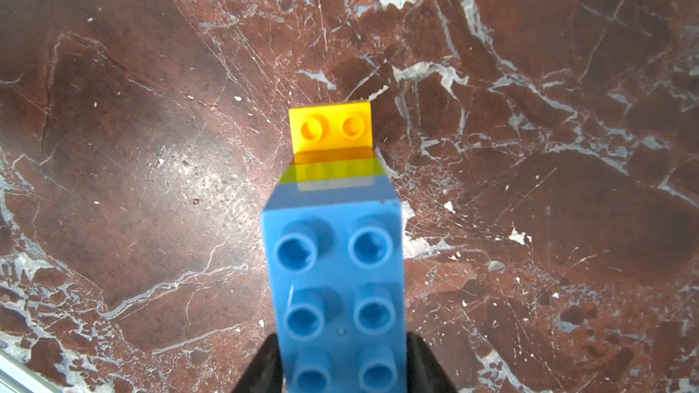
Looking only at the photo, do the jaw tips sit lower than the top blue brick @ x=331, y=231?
yes
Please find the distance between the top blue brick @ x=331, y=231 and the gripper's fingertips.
0.046 m
